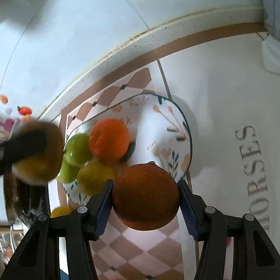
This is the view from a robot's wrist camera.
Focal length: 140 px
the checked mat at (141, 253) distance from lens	17 cm
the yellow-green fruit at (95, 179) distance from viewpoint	17 cm
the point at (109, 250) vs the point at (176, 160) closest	The point at (176, 160)
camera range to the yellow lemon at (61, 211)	23 cm
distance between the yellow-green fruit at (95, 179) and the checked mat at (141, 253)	14 cm
